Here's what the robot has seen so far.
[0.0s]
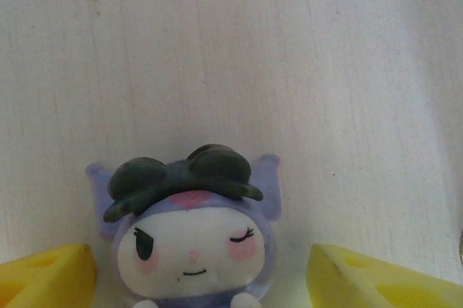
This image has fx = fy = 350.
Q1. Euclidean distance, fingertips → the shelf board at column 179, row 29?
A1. 0.064 m

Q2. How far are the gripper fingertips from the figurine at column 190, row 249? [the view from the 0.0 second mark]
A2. 0.023 m

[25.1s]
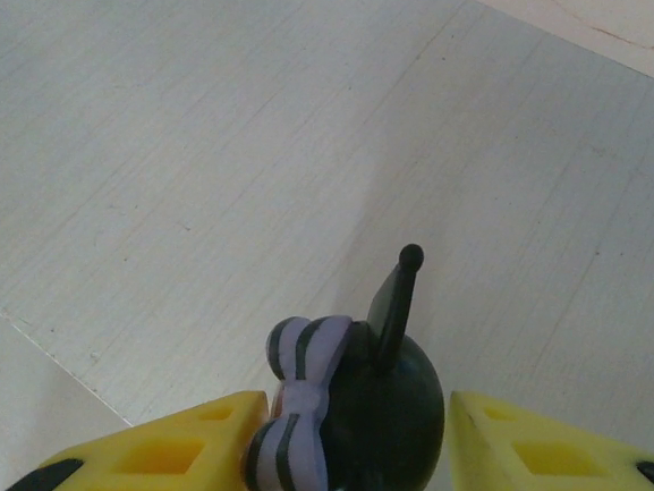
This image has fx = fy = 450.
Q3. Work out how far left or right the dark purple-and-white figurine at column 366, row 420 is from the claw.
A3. 0.001 m right

